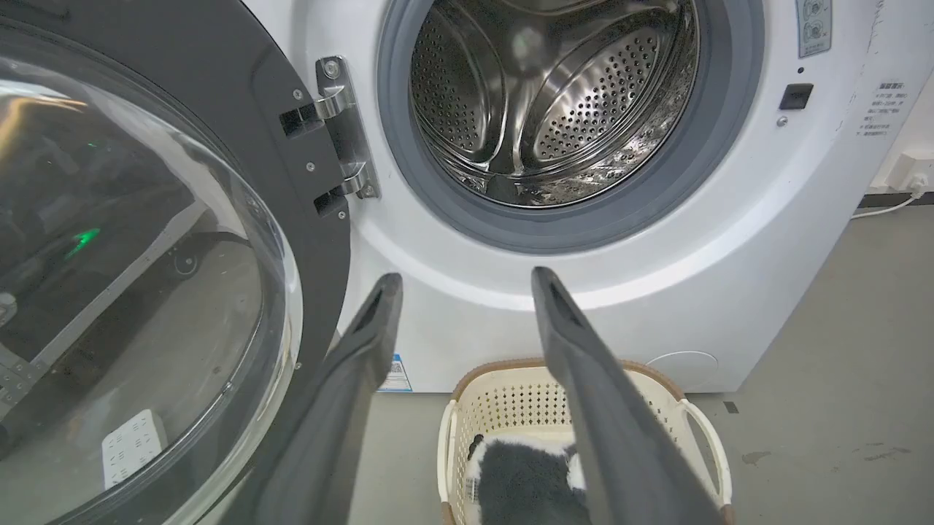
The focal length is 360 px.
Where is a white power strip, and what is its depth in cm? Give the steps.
Pixel: (134, 443)
Endpoints: (115, 430), (142, 467)
Size in the image = sqrt((142 - 115)**2 + (467 - 430)**2) = 46 px
Physical size ~ 4.1 cm
Depth = focal length * physical size / size in the image = 360 * 4.1 / 46 = 32.1 cm
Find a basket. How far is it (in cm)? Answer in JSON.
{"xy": [507, 398], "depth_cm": 55.6}
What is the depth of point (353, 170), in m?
0.40
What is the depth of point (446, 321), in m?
0.52
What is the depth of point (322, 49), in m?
0.34
